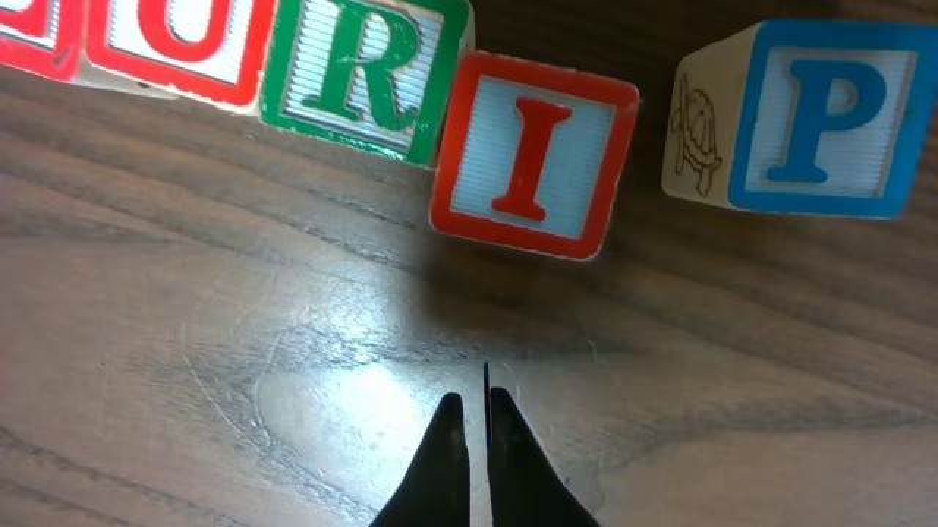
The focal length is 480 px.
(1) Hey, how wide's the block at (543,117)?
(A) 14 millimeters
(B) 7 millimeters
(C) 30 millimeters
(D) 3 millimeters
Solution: (C)
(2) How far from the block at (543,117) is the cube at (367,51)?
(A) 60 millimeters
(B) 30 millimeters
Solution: (B)
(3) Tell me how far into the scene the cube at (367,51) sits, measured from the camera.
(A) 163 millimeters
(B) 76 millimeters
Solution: (B)
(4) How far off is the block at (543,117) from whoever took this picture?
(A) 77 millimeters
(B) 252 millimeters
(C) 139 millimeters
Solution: (A)
